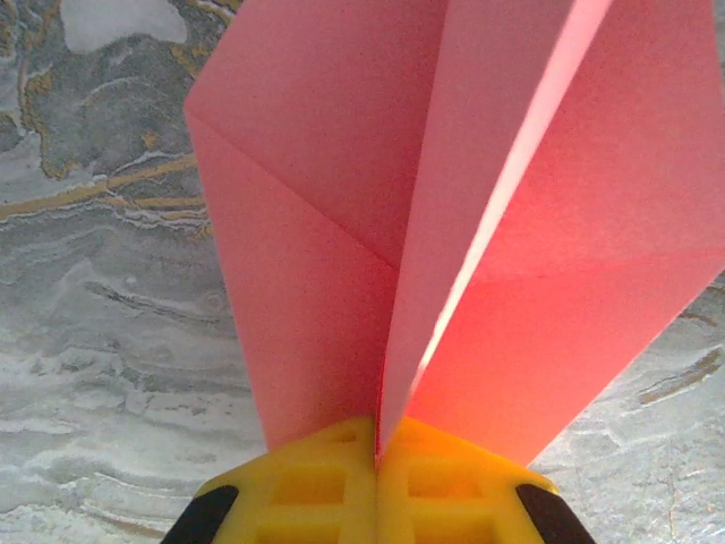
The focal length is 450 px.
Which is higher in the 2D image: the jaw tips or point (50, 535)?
The jaw tips
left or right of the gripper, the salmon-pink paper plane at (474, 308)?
Right
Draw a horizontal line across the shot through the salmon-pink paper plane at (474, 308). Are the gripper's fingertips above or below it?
Below
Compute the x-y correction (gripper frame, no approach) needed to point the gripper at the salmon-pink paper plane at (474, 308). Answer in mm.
22 mm right, then 22 mm up
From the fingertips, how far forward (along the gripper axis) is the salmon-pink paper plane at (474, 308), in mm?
About 16 mm
